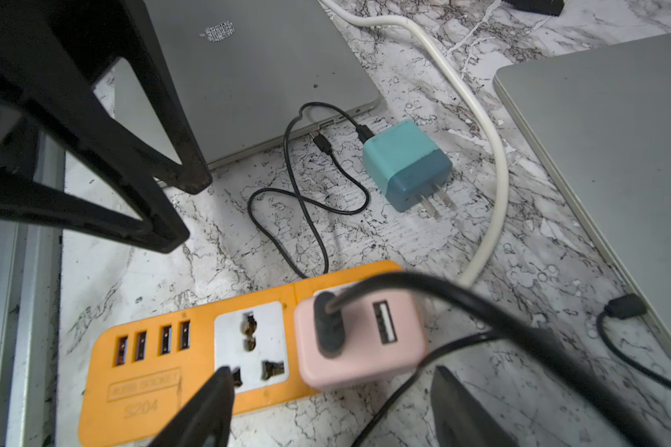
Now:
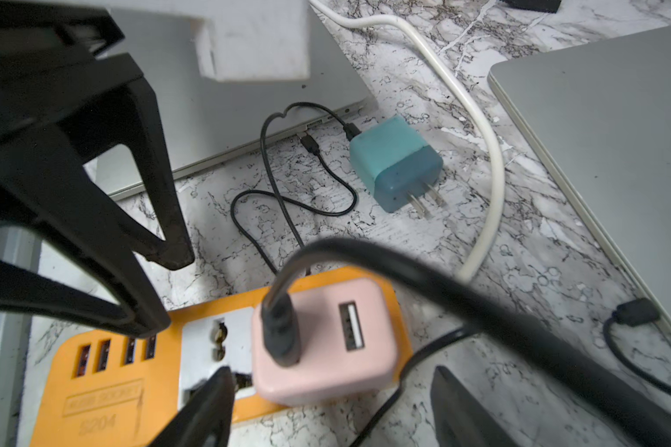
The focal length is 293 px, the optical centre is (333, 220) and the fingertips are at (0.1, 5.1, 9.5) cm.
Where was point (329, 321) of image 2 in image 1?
[366, 318]
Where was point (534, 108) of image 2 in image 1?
[538, 114]
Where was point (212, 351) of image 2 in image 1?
[244, 342]
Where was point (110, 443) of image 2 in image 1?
[154, 425]
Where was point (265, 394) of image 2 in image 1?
[309, 381]
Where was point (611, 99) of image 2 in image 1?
[609, 106]
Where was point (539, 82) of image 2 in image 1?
[543, 87]
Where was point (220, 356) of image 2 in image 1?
[251, 346]
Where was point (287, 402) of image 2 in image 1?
[323, 387]
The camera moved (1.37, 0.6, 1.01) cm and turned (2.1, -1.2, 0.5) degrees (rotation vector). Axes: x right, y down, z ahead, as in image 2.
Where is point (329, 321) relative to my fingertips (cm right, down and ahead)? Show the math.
Same point in image 1: (366, 318)
Lens distortion: small
With the camera's turn undone = (366, 318) rotated by (-2.1, 1.2, -0.5) degrees = (374, 330)
Shift in x = 374 − 329 = 45 px
Pixels from centre = 374 − 333 = 41 px
Depth = (focal length × move right − pixels from centre × move ahead) / shift = (293 × 1.37 − 41 × 1.01) / 45 = (401.41 − 41.41) / 45 = 360 / 45 = 8.0 cm
Right of the camera ≈ -0.1 cm
Down from the camera ≈ 2.6 cm
From the fingertips = (right, down, depth) − fingertips = (-0.1, 2.6, 8.0) − (0.1, 5.1, 9.5) = (-0.2, -2.5, -1.5) cm
Between the fingers? no
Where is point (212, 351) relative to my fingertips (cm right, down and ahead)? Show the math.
Same point in image 1: (244, 342)
Lens distortion: small
With the camera's turn undone = (244, 342) rotated by (-2.1, 1.2, -0.5) degrees = (250, 355)
Shift in x = 250 − 212 = 38 px
Pixels from centre = 250 − 333 = -83 px
Depth = (focal length × move right − pixels from centre × move ahead) / shift = (293 × 1.37 − (-83) × 1.01) / 38 = (401.41 − (-83.83)) / 38 = 485.24 / 38 = 12.8 cm
Right of the camera ≈ -5.3 cm
Down from the camera ≈ 5.4 cm
From the fingertips = (right, down, depth) − fingertips = (-5.3, 5.4, 12.8) − (0.1, 5.1, 9.5) = (-5.4, 0.3, 3.3) cm
Between the fingers? no
